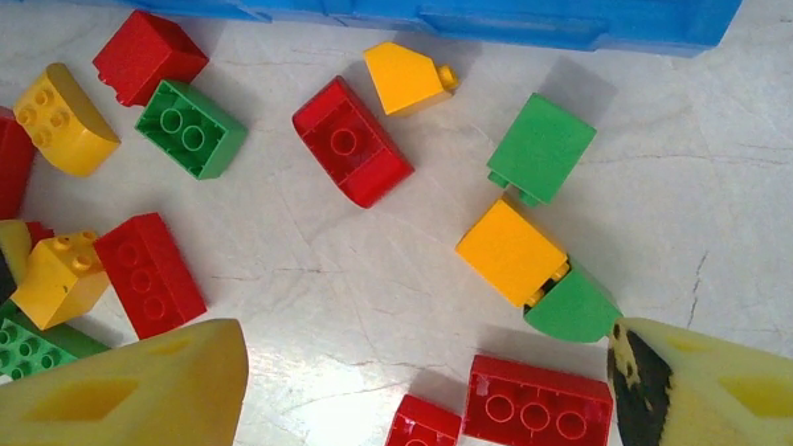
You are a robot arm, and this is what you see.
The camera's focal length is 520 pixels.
Question: Seen from the reverse side of a transparent slide of this photo, which side of the small green brick located at (x=180, y=121) is the yellow brick located at (x=54, y=111) on: right or left?
1. right
2. left
Answer: 1

Question: If the small green brick located at (x=180, y=121) tows the yellow brick located at (x=54, y=111) behind it, which way is the pair heading in the image, left or right?
1. left
2. right
Answer: 2

